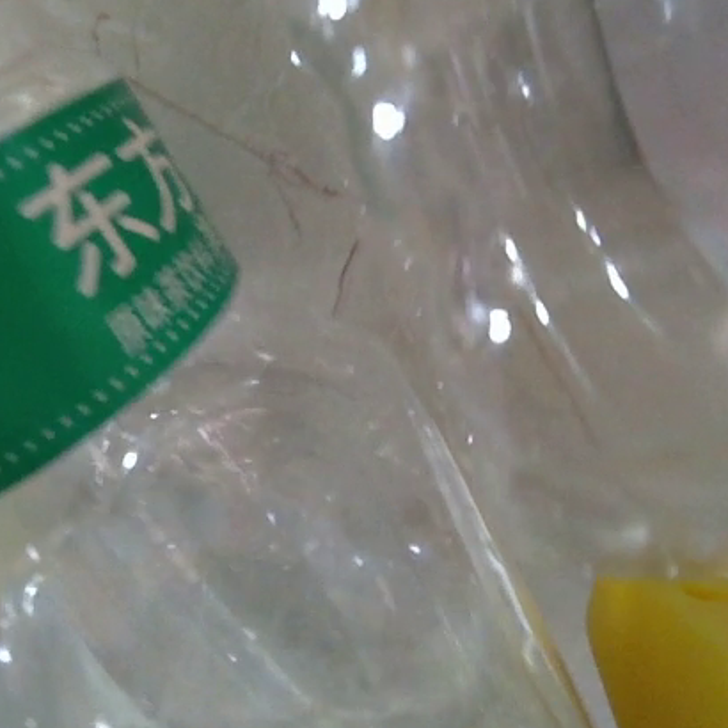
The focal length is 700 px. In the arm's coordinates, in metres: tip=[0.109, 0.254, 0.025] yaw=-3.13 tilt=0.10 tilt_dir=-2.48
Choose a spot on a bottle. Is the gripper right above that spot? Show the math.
Bottle: at (164, 519)
Where the gripper would land: (282, 527)
Gap right in the picture: about -0.017 m
Gap up in the picture: about 0.005 m
Picture right, in the arm's axes = (cos(yaw), sin(yaw)) = (cos(-3.13), sin(-3.13)) = (-1.000, -0.012)
Picture up, in the arm's axes = (-sin(yaw), cos(yaw)) = (0.012, -1.000)
Move = gap right * picture right + gap up * picture up = -0.017 * (-1.000, -0.012) + 0.005 * (0.012, -1.000) = (0.017, -0.005) m
Goal = tip + move = (0.109, 0.254) + (0.017, -0.005) = (0.126, 0.249) m
Length of the move = sqrt(0.017^2 + (-0.005)^2) = 0.018 m
Lined up (within 0.02 m)? 0.018 < 0.02, so yes
